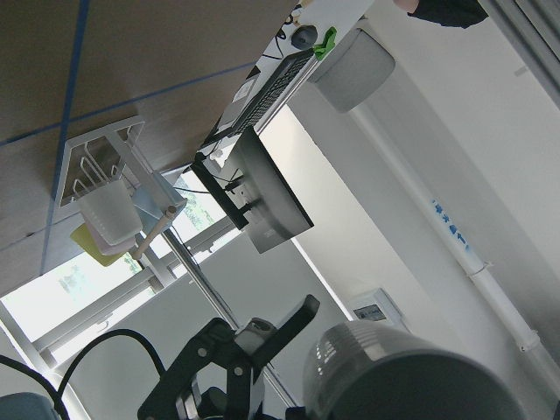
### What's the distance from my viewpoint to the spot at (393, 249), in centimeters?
243.2

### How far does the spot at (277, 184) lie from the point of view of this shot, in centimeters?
107.9

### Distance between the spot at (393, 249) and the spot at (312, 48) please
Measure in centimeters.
147.6

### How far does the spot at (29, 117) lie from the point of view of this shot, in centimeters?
49.3

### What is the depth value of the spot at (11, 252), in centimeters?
85.7

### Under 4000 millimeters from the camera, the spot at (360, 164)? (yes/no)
yes

